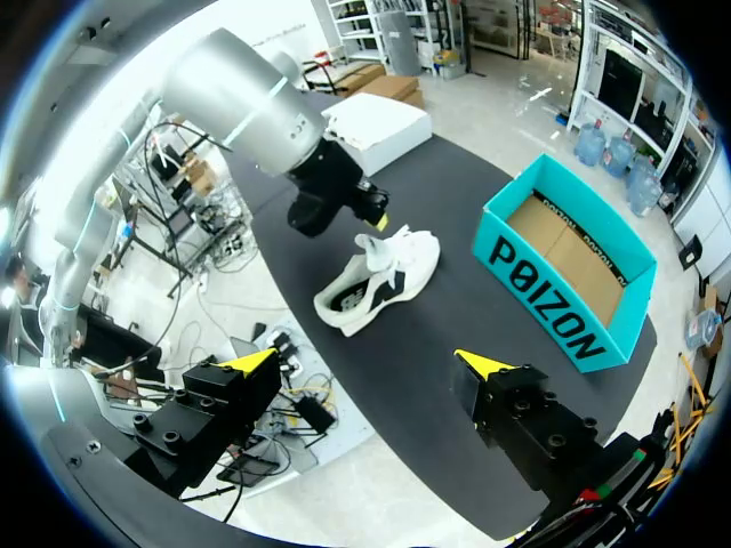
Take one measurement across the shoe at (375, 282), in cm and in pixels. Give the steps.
Actual size ≈ 25.0 cm
Edges: (342, 331), (411, 232)
Size in the image = √((411 − 342)² + (331 − 232)²) = 121 px
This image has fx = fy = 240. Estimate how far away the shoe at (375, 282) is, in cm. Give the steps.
Distance from the camera = focal length × actual size ÷ size in the image = 240 × 25.0 ÷ 121 = 49.6 cm
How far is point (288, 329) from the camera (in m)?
1.25
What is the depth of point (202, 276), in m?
1.74
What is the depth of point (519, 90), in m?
2.11
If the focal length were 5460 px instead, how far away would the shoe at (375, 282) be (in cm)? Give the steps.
Distance from the camera = focal length × actual size ÷ size in the image = 5460 × 25.0 ÷ 121 = 1128.1 cm
